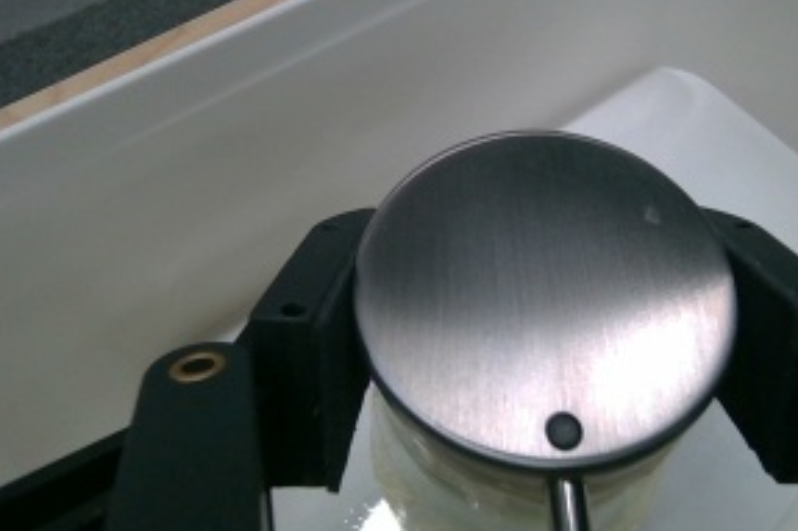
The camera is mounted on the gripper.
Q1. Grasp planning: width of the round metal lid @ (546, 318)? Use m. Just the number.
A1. 0.048

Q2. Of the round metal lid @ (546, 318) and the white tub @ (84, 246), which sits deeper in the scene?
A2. white tub

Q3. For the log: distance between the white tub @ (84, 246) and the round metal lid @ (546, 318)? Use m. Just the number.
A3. 0.122

